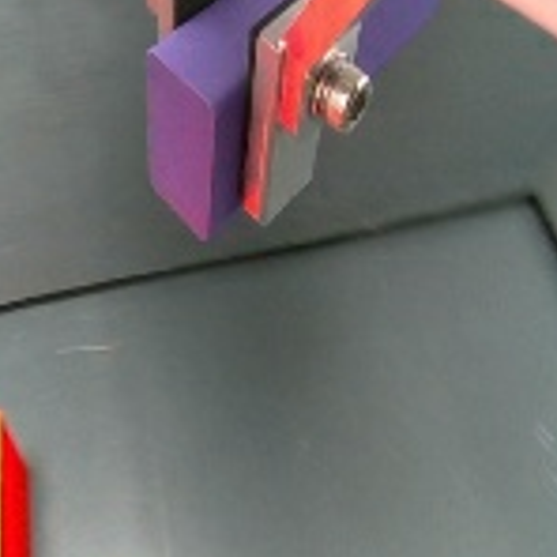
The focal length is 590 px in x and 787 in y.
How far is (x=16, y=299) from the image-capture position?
0.31 meters

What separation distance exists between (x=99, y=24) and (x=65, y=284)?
0.356 feet

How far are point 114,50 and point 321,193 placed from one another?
132 millimetres

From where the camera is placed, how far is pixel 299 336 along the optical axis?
33.2 centimetres

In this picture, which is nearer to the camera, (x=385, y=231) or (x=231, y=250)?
(x=231, y=250)

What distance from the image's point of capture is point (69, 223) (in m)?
0.32

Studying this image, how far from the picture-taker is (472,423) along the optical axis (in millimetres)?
321

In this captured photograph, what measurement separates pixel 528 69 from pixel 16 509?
0.34 metres

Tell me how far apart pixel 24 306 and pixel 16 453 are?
8.1cm

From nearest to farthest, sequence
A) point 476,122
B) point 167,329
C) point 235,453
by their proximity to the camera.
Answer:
point 235,453 → point 167,329 → point 476,122

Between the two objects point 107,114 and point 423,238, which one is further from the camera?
point 423,238

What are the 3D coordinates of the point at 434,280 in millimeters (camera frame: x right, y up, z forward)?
(89, -1, 358)

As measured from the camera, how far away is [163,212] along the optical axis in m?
0.33

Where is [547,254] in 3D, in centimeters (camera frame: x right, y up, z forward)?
(15.9, 1.1, 37.5)

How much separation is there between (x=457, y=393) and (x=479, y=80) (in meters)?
0.14

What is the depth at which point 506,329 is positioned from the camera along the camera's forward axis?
0.35m

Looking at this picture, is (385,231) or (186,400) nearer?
(186,400)

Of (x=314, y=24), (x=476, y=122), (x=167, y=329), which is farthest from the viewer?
(x=476, y=122)

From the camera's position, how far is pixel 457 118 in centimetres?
36.3

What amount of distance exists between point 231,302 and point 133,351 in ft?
0.20

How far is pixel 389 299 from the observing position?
34.9cm

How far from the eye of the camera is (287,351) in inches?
12.87

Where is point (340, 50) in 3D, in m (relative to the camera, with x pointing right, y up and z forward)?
(0.012, 0.034, 0.118)
